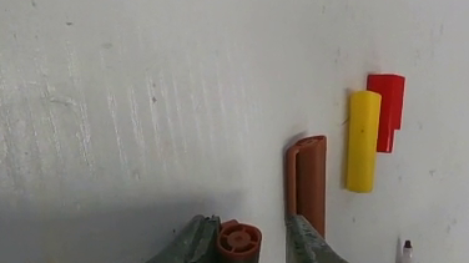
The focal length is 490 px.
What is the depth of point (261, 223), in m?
0.171
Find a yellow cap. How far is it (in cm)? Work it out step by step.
Position in the image: (364, 104)
Edge pixels: (360, 192), (365, 91)
Size in pixels = sqrt((365 - 360)^2 + (192 - 91)^2) = 101 px
True size ≈ 4.1 cm
Depth = focal length * true size / size in pixels = 490 * 4.1 / 101 = 19.9 cm
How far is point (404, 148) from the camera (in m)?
0.242
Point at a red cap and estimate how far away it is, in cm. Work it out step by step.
Position in the image: (389, 85)
Edge pixels: (386, 74), (386, 152)
Size in pixels = 152 - 74 = 78 px
True size ≈ 3.3 cm
Depth = focal length * true size / size in pixels = 490 * 3.3 / 78 = 20.7 cm
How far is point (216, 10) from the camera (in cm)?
14.7
